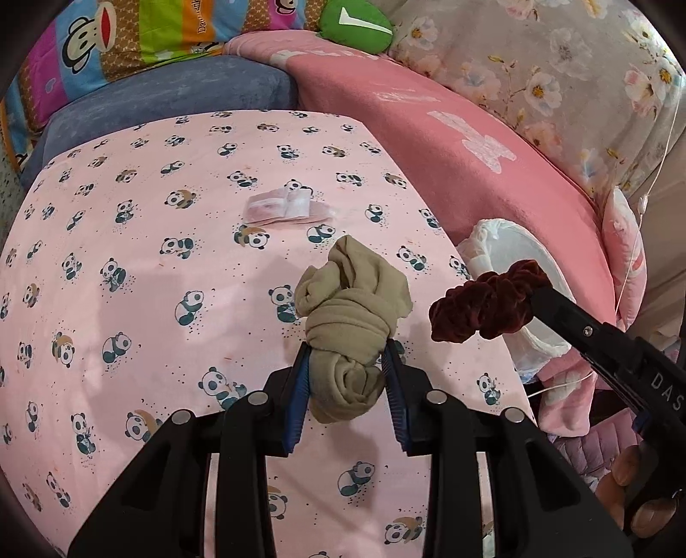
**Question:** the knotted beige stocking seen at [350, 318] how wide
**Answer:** 4.3 cm.

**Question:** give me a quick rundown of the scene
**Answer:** A black gripper holds a knotted beige cloth over a pink surface printed with pandas. A small pink packet lies further back, and a lined white bin sits to the right beside pink fabric. Colorful cartoon-print and floral fabrics fill the background, and a second black tool at the right holds a dark red ruffled item.

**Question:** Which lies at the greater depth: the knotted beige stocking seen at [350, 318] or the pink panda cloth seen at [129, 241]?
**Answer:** The pink panda cloth.

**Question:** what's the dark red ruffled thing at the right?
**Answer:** Looks like a scrunchie

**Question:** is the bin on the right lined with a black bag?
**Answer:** No, the liner is white

